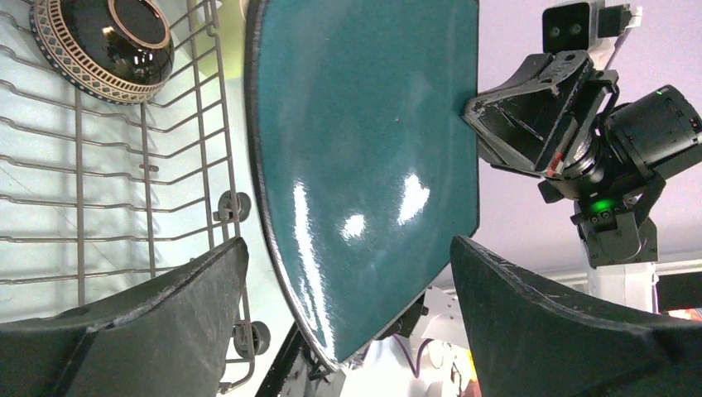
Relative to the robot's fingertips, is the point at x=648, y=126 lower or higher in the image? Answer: higher
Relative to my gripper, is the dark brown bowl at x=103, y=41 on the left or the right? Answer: left
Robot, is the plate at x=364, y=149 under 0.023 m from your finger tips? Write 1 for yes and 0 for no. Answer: 0
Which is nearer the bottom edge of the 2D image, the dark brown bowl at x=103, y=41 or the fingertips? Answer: the fingertips
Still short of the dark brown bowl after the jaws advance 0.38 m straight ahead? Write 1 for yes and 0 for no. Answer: 0
